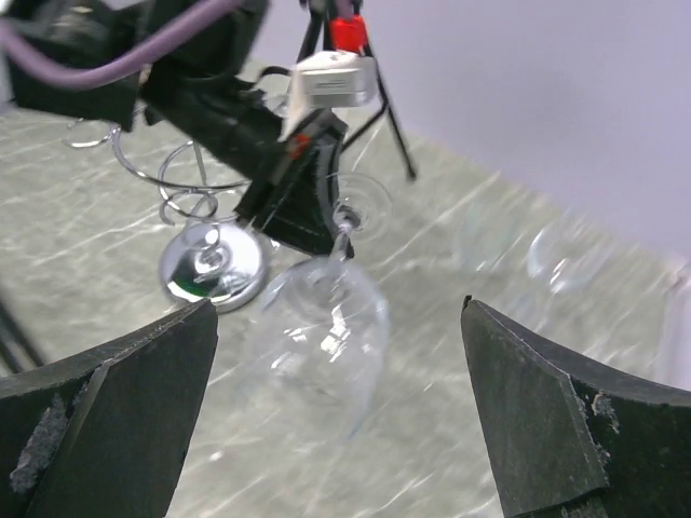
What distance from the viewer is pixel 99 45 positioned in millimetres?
264

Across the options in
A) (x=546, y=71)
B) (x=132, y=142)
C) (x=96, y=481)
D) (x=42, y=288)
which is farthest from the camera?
(x=132, y=142)

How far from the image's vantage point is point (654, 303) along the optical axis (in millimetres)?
647

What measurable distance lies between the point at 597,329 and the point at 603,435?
63.7 cm

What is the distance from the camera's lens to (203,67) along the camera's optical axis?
0.959ft

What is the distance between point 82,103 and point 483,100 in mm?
599

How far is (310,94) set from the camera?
27.3 cm

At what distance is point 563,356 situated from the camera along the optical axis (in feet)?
0.306

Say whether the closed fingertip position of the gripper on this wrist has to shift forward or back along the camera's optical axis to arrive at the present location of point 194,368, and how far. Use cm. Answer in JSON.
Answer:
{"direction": "back", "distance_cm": 2.1}

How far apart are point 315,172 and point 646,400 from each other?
271 mm

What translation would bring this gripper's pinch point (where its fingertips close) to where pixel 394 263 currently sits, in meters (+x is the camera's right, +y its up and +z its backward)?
(0.067, 0.008, -0.490)

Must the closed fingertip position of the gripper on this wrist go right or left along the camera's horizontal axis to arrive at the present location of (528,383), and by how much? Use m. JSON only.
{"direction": "right", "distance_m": 0.044}

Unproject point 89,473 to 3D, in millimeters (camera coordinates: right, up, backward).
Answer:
(-49, -40, -78)

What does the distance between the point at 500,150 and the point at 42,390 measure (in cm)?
77.2

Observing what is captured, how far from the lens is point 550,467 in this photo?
0.082 metres

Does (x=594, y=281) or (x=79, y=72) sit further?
(x=594, y=281)

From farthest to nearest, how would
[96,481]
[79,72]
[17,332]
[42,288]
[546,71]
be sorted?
[546,71] > [42,288] > [17,332] > [79,72] > [96,481]

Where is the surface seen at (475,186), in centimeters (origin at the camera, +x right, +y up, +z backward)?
(21.6, 12.5, -74.9)

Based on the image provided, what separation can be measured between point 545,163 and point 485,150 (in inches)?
4.14

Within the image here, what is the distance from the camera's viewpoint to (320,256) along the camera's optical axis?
0.370 meters

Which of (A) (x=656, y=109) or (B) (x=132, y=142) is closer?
(A) (x=656, y=109)

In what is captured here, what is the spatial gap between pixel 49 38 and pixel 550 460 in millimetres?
324

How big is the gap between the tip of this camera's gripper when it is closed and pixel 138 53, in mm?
225

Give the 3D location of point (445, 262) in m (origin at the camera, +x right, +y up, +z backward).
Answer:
(0.140, -0.009, -0.650)

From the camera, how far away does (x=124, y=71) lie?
0.266m

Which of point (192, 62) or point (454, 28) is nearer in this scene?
point (192, 62)

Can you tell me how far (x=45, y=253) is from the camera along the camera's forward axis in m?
0.588
